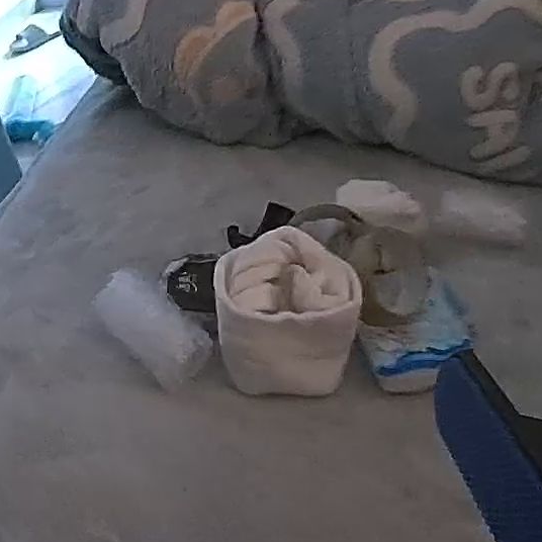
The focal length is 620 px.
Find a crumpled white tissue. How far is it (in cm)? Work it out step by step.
Position in the image: (152, 330)
Edges: (106, 282), (199, 372)
Apparent span = sqrt((199 - 106)**2 + (372 - 282)**2) = 129 px
True span ~ 6.6 cm
Distance = focal length * true span / apparent span = 620 * 6.6 / 129 = 31.7 cm
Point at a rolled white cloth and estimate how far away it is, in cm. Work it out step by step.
Position in the image: (288, 304)
Edges: (288, 226), (288, 395)
Apparent span = 395 - 226 = 169 px
True span ~ 8.2 cm
Distance = focal length * true span / apparent span = 620 * 8.2 / 169 = 30.1 cm
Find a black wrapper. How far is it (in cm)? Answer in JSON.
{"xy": [197, 284], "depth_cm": 34.3}
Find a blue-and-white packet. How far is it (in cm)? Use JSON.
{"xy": [420, 340], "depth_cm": 29.0}
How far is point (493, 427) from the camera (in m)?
0.084
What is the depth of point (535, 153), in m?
0.407
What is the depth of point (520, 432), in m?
0.080
